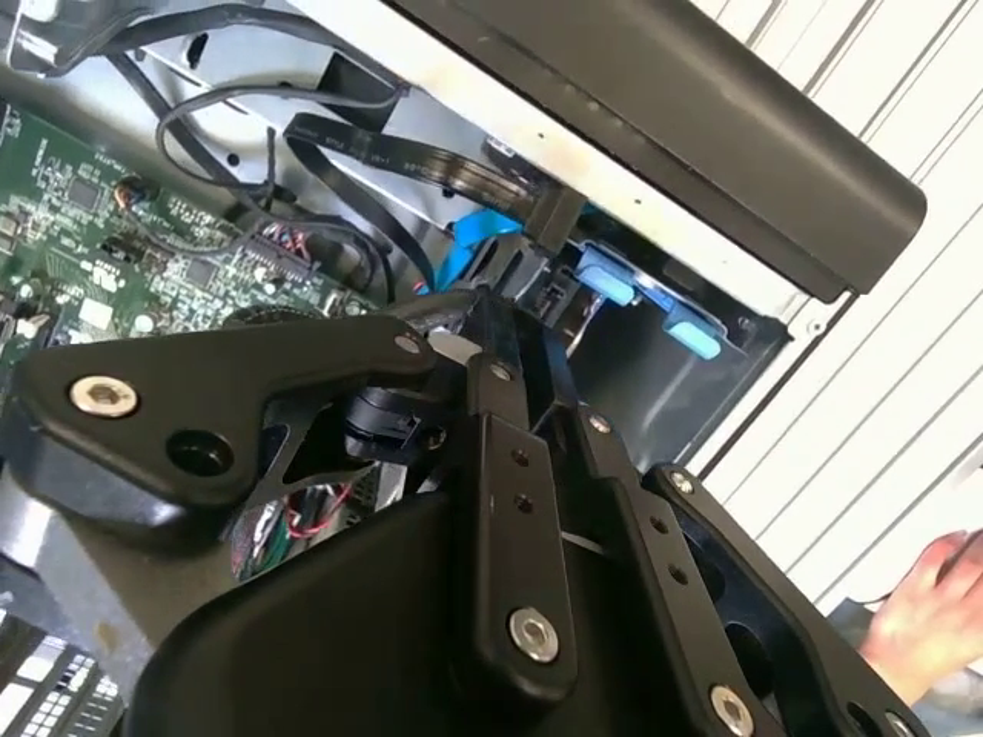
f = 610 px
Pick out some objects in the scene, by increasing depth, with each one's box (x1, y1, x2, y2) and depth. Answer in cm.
- black ribbon cable: [284, 114, 538, 223]; 12.8 cm
- blue plastic latch: [576, 247, 636, 307]; 16.1 cm
- blue plastic latch: [664, 302, 722, 361]; 16.8 cm
- black cable: [155, 84, 404, 189]; 19.4 cm
- black ribbon cable: [284, 123, 435, 290]; 20.0 cm
- green circuit board: [0, 100, 372, 375]; 29.1 cm

